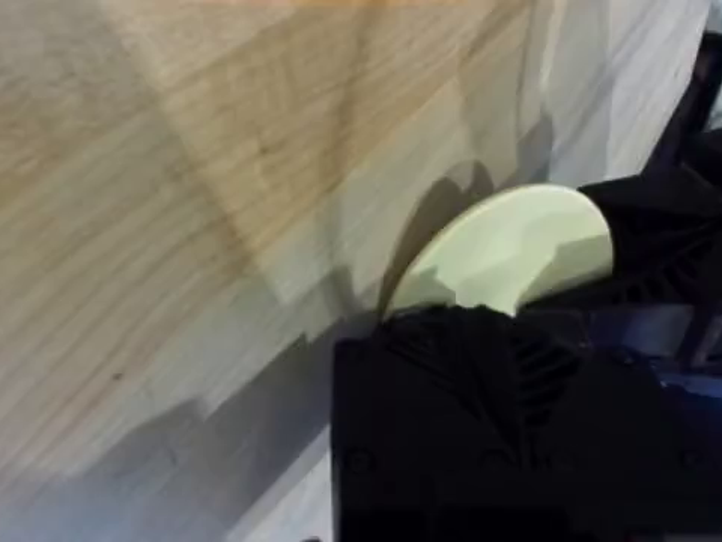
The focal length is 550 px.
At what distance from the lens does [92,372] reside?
0.099m

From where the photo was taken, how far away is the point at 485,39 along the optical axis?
20.2 cm

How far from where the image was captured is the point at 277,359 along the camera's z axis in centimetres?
14.9

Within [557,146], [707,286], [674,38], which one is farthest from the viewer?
[674,38]

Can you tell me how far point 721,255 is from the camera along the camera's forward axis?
224mm

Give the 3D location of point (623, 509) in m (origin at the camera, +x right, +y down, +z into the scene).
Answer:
(0.048, 0.044, 0.105)

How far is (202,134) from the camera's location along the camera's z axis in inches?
4.17

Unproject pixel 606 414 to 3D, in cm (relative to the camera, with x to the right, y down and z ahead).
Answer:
(6.1, 3.6, 14.1)

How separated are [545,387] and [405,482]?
5.0cm

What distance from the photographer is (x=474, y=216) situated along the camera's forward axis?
0.190m

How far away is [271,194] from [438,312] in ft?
0.248

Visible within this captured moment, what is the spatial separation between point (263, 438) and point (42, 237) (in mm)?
91

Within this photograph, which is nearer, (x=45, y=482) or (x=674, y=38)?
(x=45, y=482)

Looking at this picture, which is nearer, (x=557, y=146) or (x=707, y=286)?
(x=707, y=286)

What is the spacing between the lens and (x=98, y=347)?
0.324ft

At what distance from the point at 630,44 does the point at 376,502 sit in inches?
16.10

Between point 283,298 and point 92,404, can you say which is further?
point 283,298

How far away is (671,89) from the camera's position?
668 millimetres

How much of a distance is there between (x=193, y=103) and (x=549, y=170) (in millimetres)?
268

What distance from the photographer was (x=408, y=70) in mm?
164

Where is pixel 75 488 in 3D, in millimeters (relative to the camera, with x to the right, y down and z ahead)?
(-56, 43, 103)

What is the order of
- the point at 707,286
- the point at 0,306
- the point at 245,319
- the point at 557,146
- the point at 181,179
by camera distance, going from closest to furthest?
the point at 0,306, the point at 181,179, the point at 245,319, the point at 707,286, the point at 557,146

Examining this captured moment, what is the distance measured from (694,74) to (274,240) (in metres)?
1.520
